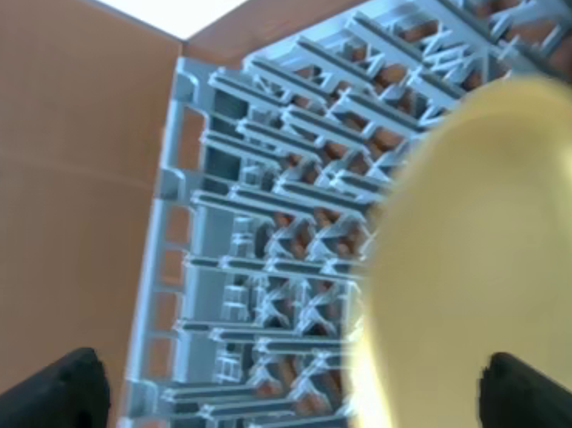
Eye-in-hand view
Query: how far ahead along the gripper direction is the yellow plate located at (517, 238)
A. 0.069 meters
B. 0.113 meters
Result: B
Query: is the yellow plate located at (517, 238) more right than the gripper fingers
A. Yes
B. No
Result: A
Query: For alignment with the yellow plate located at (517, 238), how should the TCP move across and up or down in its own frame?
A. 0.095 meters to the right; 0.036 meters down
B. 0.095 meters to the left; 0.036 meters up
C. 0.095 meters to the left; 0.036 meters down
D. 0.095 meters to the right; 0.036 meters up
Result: A
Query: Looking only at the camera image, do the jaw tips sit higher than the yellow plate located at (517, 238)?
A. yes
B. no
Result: B
